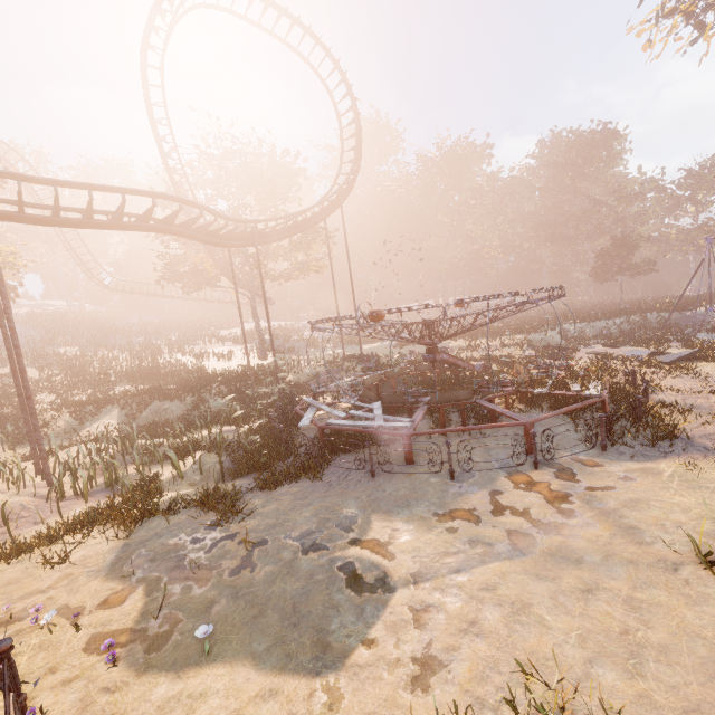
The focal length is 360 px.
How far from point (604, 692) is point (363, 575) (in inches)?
127

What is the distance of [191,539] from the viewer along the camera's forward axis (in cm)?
754

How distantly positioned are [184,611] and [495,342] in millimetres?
26528

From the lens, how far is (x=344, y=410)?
14914 millimetres

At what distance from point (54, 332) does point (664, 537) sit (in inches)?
2017

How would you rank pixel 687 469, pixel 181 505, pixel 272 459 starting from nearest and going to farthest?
pixel 687 469 → pixel 181 505 → pixel 272 459

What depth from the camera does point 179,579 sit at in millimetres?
6316

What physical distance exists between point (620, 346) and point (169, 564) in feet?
87.1

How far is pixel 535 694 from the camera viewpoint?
3.67 metres

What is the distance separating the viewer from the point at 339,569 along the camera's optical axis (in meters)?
6.00

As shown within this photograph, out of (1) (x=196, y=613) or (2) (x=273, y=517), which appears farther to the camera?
(2) (x=273, y=517)

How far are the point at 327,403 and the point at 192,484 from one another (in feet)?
18.3

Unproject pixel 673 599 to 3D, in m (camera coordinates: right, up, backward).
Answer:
(4.00, -3.07, -4.53)

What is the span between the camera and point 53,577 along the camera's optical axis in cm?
689

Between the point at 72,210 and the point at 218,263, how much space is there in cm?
1596

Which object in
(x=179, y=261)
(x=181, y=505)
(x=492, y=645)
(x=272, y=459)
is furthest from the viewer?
(x=179, y=261)

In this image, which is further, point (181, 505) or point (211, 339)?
point (211, 339)

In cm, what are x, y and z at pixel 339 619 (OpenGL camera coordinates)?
(-26, -366, -500)

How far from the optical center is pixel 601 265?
45.9m

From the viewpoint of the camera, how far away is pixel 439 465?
9.62 meters

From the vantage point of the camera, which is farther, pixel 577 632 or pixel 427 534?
pixel 427 534

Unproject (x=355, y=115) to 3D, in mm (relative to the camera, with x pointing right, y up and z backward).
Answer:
(-113, 16259, -24031)

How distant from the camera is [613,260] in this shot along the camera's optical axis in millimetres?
46344
